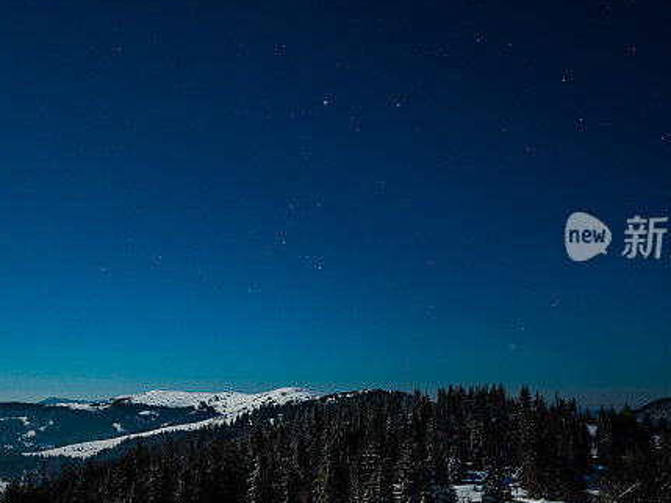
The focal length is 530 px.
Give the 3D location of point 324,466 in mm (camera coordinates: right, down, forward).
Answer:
(-1885, 27878, 66671)

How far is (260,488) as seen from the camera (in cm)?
7718

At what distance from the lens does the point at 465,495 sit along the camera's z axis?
81.8 m

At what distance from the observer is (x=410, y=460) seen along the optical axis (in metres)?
70.0

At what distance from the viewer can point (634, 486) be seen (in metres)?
59.2

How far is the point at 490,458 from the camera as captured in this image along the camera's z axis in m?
79.0

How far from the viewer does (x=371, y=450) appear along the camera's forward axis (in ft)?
244

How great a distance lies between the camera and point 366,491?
67.4 m

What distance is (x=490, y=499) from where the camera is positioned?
72.6 metres

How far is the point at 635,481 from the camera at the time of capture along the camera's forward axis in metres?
62.6
